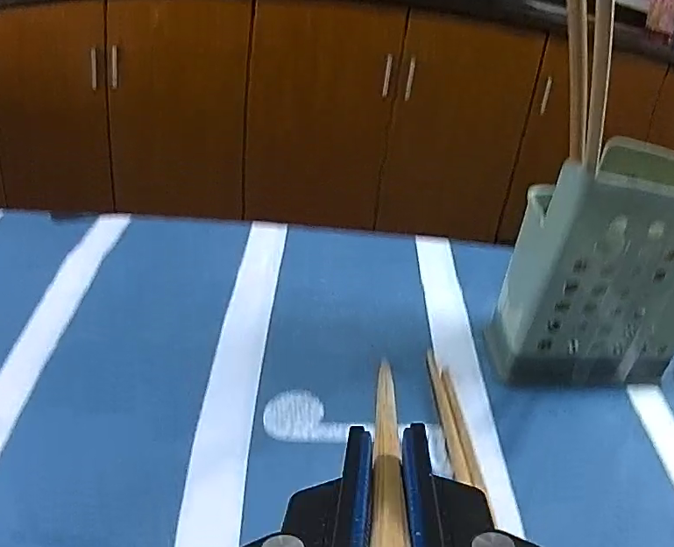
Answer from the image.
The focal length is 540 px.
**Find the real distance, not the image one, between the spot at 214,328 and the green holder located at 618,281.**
~24.0 centimeters

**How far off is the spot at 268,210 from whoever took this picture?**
~152.9 centimeters

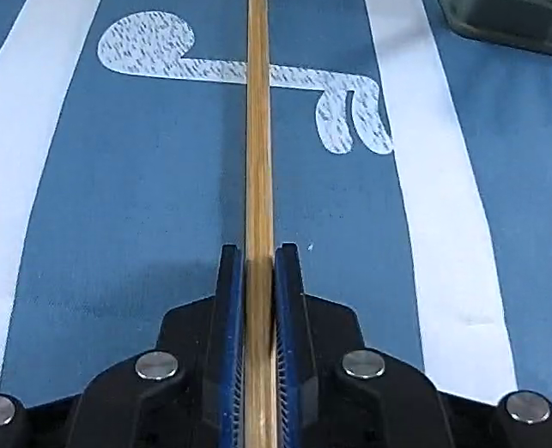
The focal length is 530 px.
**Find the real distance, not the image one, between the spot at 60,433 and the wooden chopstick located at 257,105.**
~11.2 centimeters

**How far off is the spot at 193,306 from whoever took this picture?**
~10.2 centimeters

